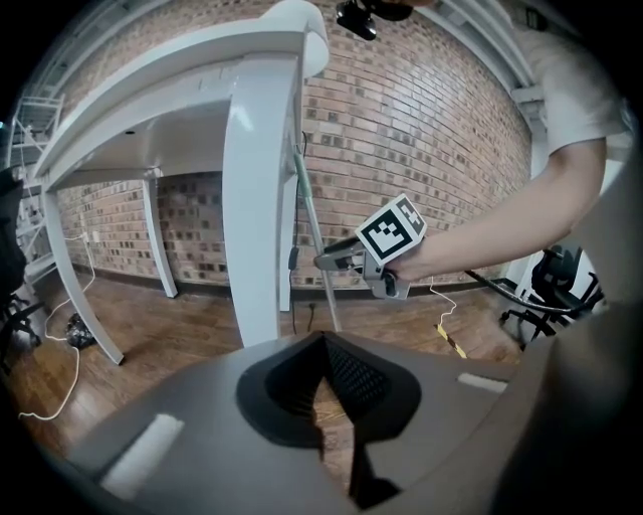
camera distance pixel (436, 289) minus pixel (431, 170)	36.7 centimetres
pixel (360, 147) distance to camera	62.1 centimetres
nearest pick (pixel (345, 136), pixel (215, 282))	Pixel (345, 136)
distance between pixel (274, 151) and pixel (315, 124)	68.1 centimetres
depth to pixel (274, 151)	10.7 centimetres
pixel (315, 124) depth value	55.4 centimetres
